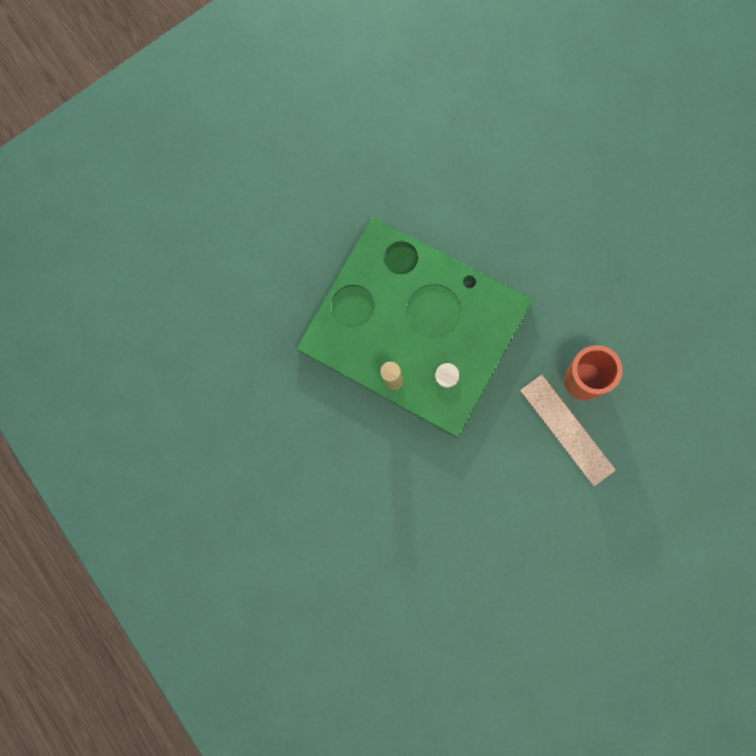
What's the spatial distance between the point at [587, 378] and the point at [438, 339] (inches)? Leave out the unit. 4.8
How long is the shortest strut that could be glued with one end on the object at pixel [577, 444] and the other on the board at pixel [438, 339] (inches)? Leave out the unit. 1.0
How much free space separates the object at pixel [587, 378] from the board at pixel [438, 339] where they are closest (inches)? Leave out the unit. 2.0
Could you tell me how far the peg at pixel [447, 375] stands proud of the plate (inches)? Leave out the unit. 0.3
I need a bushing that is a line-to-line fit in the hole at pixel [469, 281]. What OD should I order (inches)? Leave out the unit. 0.4
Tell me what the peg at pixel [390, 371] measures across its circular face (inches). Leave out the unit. 0.6
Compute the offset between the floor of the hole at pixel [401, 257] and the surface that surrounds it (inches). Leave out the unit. 0.6
